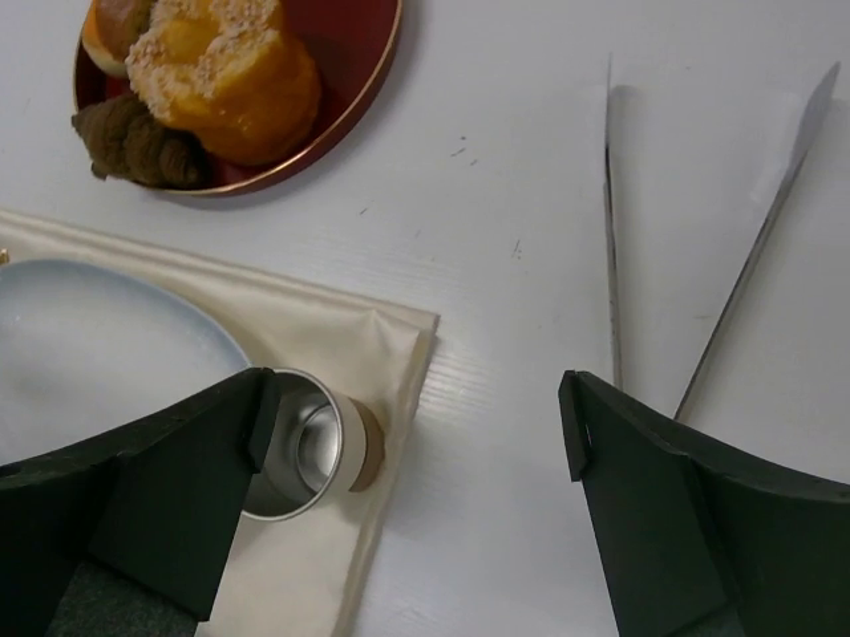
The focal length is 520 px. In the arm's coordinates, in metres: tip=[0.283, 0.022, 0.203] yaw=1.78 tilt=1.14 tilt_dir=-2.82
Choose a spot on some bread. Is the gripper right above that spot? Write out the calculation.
Bread: pixel (219, 69)
Going straight down, the gripper lands at: (498, 418)
Error right in the image ≈ -0.162 m
Error up in the image ≈ 0.217 m
Image right, in the arm's axes = (cos(yaw), sin(yaw)) = (cos(1.78), sin(1.78)) = (-0.208, 0.978)
Image up, in the arm's axes = (-sin(yaw), cos(yaw)) = (-0.978, -0.208)
Move = error right × image right + error up × image up = -0.162 × (-0.208, 0.978) + 0.217 × (-0.978, -0.208) = (-0.179, -0.204) m
Goal = tip + move = (0.283, 0.022) + (-0.179, -0.204) = (0.104, -0.182) m
Length of the move = √((-0.179)² + (-0.204)²) = 0.271 m
Lined up (within 0.02 m)? 0.271 ≥ 0.02, so no
